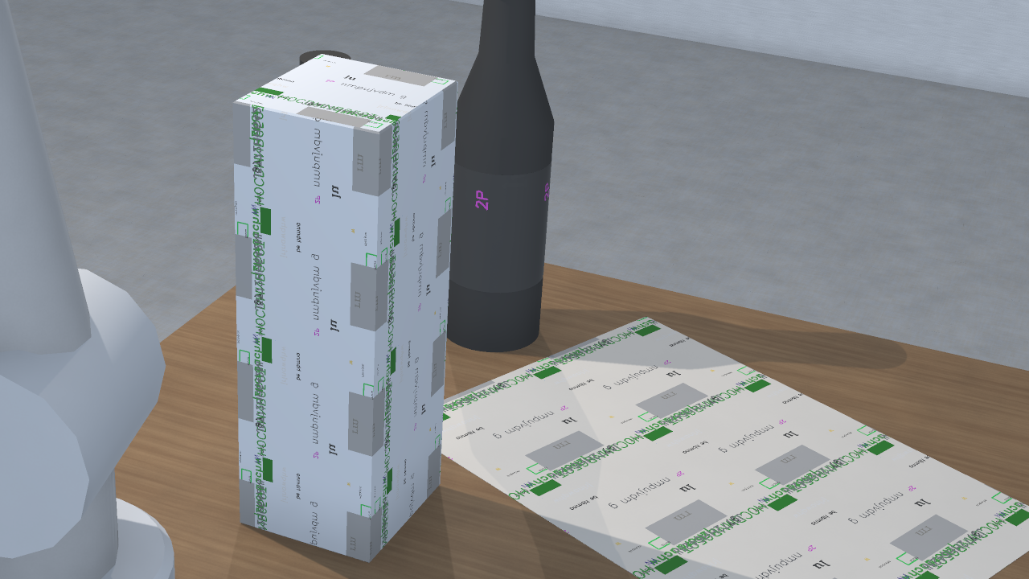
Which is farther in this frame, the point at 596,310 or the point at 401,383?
the point at 596,310

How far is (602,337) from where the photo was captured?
1.036 m

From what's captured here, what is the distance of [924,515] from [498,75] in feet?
1.093

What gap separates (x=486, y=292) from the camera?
99.3 centimetres

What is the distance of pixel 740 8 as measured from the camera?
11.592 ft

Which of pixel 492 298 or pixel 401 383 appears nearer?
pixel 401 383

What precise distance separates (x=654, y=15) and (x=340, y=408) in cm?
292.5

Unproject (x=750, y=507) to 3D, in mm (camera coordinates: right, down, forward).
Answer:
(123, 113, 875)

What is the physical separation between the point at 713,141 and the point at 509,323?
6.930 feet

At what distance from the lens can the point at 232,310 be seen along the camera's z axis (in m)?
1.039

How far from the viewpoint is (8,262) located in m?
0.651

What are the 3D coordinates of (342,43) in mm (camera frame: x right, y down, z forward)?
(-353, -503, 3447)

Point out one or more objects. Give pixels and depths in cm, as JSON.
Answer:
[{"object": "box", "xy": [342, 298], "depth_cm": 75.5}]

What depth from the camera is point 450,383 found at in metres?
0.974

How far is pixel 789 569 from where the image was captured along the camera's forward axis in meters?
0.826

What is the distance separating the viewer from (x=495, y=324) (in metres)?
1.002

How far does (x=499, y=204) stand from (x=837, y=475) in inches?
9.59
